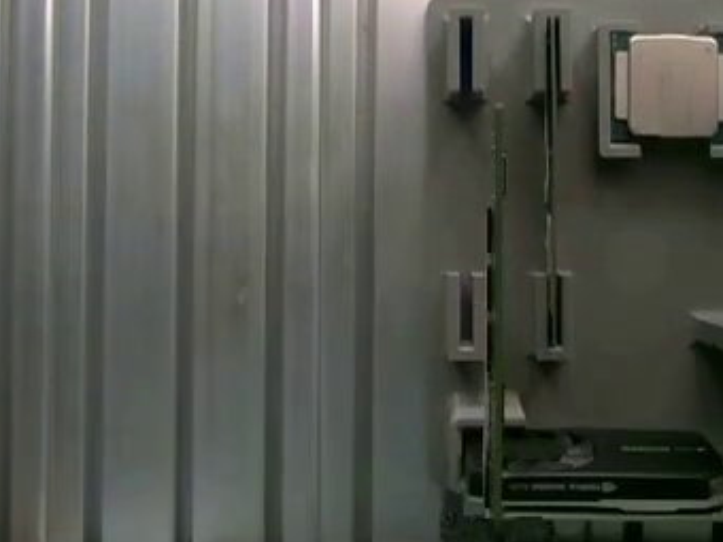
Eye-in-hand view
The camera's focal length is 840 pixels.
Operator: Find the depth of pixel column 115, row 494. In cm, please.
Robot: 38 cm
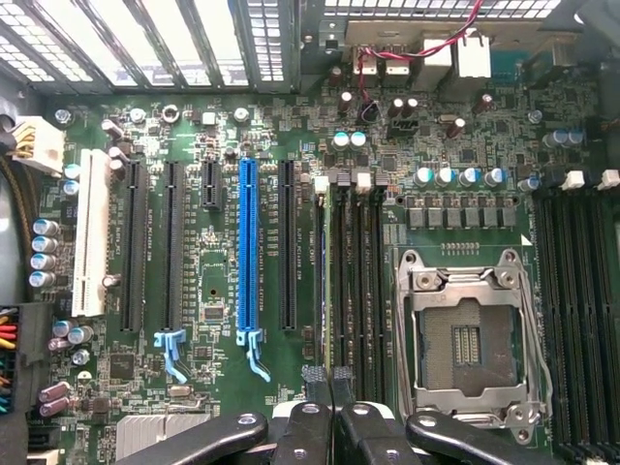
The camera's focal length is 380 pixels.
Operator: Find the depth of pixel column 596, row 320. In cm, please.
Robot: 21 cm
